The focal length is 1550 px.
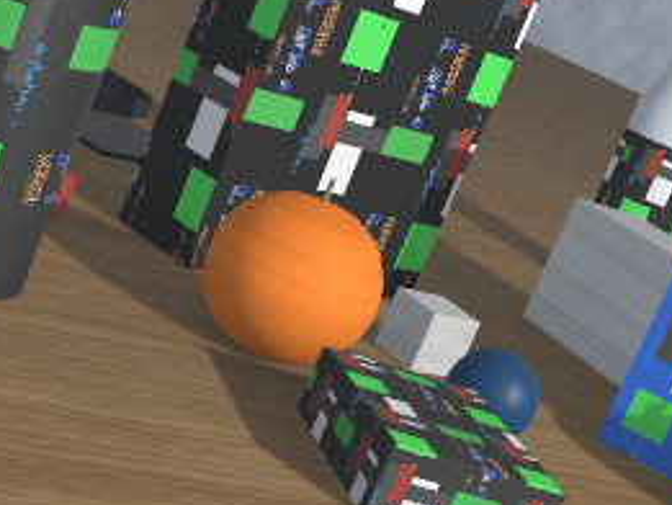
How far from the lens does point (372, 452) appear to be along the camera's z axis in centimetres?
52.6

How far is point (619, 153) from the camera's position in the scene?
1089 mm

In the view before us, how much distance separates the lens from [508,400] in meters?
0.63

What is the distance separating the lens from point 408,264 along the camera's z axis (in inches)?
32.86

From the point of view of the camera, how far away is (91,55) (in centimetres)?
55.8

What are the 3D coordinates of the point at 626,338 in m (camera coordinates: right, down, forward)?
(0.159, 0.047, 0.861)

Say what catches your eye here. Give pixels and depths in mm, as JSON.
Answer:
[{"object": "ball", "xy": [500, 385], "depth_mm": 635}, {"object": "cube", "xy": [426, 331], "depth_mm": 715}]

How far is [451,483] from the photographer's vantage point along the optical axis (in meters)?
0.52

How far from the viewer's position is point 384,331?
0.74 m

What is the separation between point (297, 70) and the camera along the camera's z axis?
2.371ft

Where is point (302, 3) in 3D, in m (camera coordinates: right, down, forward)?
(-0.015, -0.113, 0.707)
